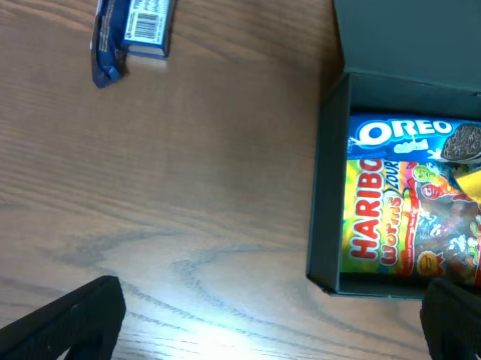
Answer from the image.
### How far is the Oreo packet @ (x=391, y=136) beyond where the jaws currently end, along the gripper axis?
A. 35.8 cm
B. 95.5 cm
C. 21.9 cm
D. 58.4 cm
C. 21.9 cm

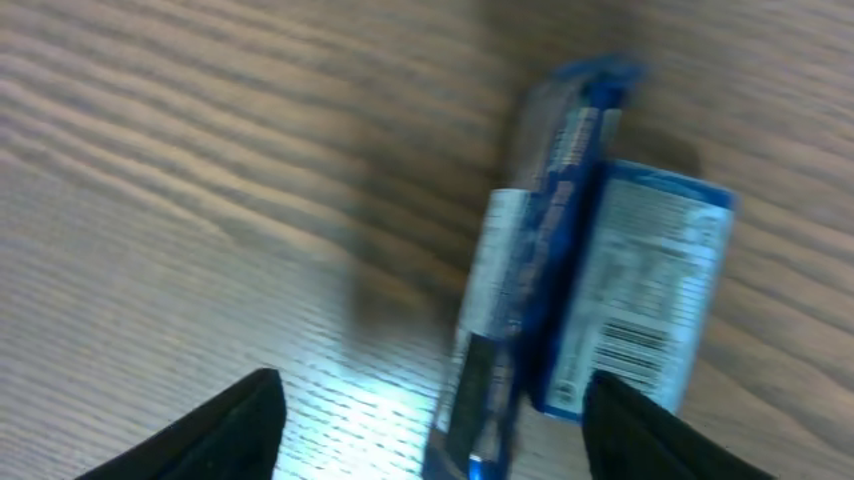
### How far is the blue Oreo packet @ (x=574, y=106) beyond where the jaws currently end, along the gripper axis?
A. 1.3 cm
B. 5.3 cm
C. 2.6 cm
B. 5.3 cm

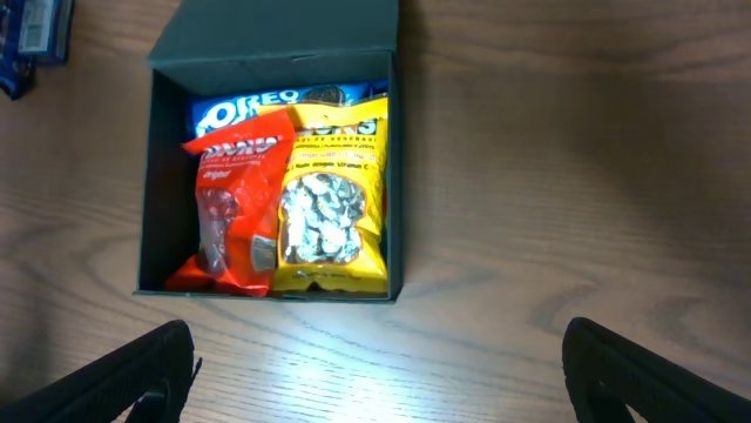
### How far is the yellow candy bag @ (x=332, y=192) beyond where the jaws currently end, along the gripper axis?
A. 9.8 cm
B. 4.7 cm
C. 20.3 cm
C. 20.3 cm

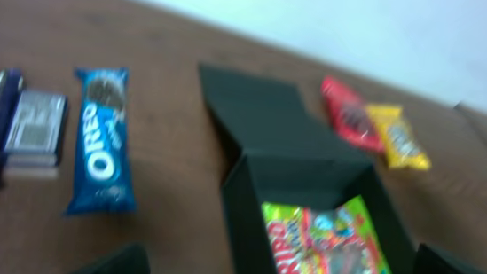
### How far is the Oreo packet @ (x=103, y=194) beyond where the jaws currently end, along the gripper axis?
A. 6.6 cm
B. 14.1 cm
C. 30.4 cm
B. 14.1 cm

